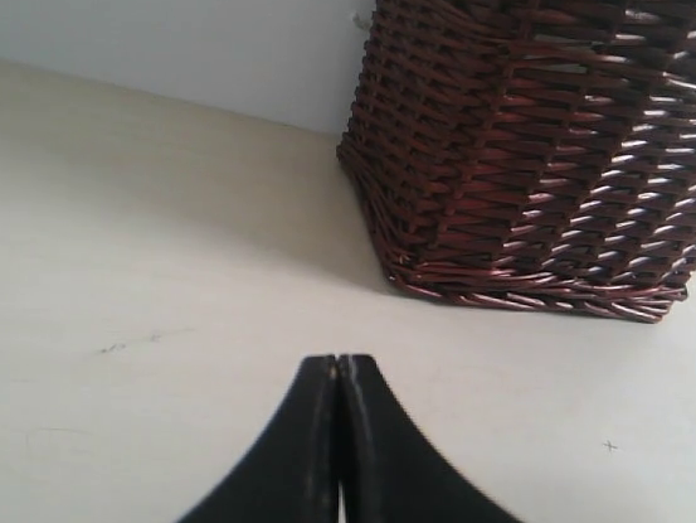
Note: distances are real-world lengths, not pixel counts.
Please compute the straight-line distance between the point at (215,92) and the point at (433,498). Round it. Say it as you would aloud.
sixty-two centimetres

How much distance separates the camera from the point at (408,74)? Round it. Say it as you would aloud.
forty-five centimetres

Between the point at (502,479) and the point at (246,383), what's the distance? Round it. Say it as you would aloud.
fifteen centimetres

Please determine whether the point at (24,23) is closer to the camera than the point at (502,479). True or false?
false

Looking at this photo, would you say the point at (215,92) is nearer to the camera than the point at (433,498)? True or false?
false

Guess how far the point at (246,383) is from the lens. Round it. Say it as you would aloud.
thirty-six centimetres

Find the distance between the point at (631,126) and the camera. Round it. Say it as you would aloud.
forty centimetres

